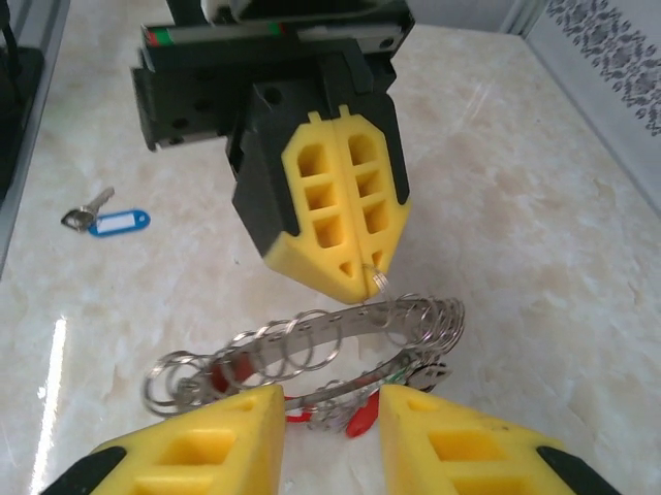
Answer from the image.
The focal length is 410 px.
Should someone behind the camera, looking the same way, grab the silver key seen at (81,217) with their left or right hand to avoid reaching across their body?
Left
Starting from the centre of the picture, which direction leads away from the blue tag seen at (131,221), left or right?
Right
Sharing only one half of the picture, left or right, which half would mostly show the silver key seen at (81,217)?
Left
